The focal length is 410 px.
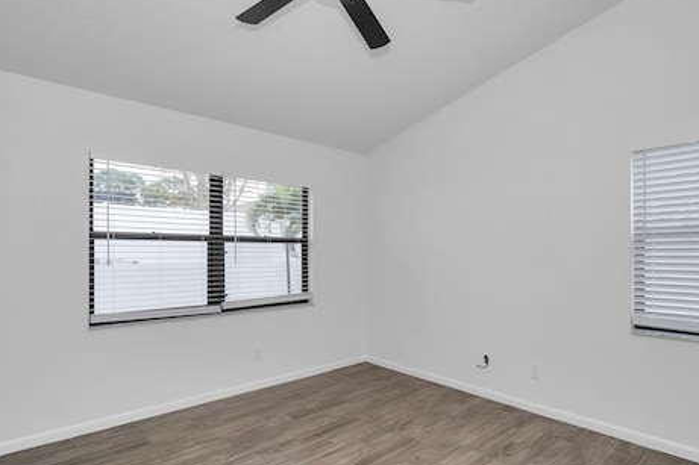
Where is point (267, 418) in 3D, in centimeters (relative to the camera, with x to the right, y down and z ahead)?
(-64, 151, 328)

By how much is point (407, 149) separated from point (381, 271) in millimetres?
1424

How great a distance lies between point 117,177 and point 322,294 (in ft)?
7.15

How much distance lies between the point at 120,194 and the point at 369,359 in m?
3.06

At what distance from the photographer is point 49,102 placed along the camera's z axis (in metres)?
3.20

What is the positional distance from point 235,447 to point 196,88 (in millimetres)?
2681

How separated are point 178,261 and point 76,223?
2.47 feet

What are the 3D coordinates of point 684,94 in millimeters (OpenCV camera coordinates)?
(2193, -899, 2504)

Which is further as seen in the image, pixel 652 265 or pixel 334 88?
pixel 334 88

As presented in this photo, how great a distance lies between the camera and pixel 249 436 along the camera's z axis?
2.98 meters

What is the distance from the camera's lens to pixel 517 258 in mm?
3345

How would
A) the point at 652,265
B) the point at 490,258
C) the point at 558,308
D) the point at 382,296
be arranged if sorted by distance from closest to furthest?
the point at 652,265, the point at 558,308, the point at 490,258, the point at 382,296

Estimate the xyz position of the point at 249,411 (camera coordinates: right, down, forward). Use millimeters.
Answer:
(-820, 1515, 3459)

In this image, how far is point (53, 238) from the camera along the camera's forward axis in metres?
3.15

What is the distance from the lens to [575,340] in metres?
2.92

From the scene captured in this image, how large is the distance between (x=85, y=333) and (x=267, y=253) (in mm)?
1615

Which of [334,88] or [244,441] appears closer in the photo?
[244,441]

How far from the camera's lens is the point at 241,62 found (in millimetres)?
3204

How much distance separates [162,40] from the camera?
2895 millimetres

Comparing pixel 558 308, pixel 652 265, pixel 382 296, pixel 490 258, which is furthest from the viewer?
pixel 382 296

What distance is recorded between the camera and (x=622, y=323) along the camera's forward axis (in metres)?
2.67

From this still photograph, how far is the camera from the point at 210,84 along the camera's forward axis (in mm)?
3393

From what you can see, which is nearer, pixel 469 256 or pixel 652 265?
pixel 652 265
